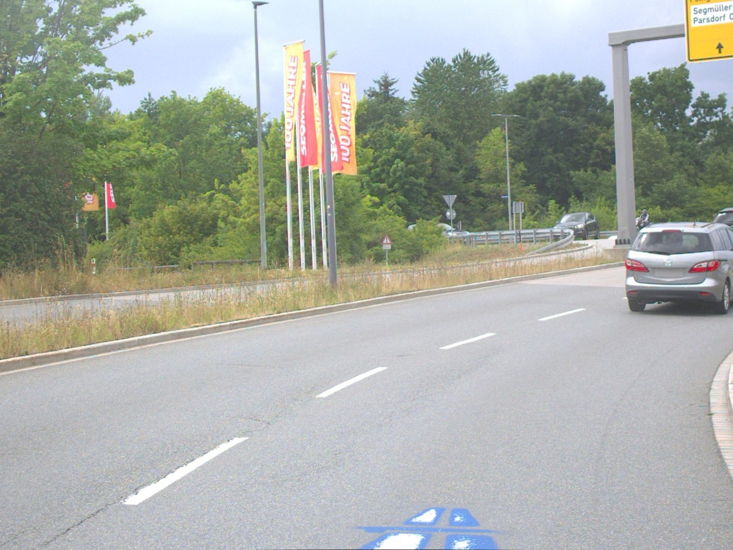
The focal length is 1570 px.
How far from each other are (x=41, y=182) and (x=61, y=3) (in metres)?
5.27

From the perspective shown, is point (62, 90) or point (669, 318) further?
point (62, 90)

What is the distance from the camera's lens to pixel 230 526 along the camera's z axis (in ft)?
27.6

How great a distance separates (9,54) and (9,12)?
142 cm

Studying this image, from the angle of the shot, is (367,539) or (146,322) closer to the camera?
(367,539)

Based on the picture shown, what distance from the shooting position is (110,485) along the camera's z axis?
32.0 feet

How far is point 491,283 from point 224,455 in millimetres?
23724

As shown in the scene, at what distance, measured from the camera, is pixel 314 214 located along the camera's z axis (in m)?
56.3

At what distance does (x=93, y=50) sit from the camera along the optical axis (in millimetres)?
38027

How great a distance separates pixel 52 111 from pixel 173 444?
28.3 m

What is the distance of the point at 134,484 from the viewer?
984 cm

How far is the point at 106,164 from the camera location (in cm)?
3962

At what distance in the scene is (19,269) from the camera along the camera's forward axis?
3708 cm

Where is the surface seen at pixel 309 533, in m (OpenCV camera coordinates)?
(-0.30, 1.33, 8.18)

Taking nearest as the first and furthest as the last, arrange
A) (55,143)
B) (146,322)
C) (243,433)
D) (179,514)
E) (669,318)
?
(179,514) → (243,433) → (146,322) → (669,318) → (55,143)

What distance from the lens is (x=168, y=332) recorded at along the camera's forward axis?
21.6 m

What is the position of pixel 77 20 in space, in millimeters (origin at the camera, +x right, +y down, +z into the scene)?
(-7311, -6372, 39671)

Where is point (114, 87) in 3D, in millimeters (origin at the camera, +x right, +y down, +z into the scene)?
(-6996, -5155, 43598)

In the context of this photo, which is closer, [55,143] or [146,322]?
[146,322]

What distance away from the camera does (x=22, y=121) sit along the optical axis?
1491 inches

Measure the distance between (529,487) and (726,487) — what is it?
1300mm

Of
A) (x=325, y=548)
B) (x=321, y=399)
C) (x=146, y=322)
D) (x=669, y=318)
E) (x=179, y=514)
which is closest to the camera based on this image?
(x=325, y=548)

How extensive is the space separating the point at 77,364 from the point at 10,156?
2045 centimetres
